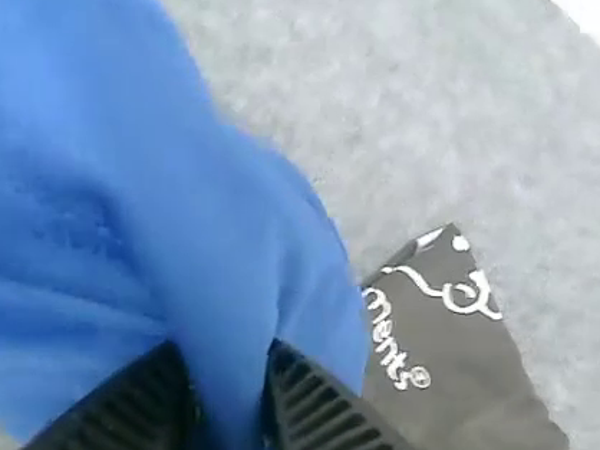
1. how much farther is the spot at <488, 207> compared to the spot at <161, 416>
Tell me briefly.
Looks like 33.5 cm.
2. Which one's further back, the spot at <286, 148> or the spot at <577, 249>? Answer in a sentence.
The spot at <577, 249> is more distant.
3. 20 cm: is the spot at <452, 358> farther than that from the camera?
yes
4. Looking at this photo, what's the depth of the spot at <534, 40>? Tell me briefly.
Maybe 50.6 cm.
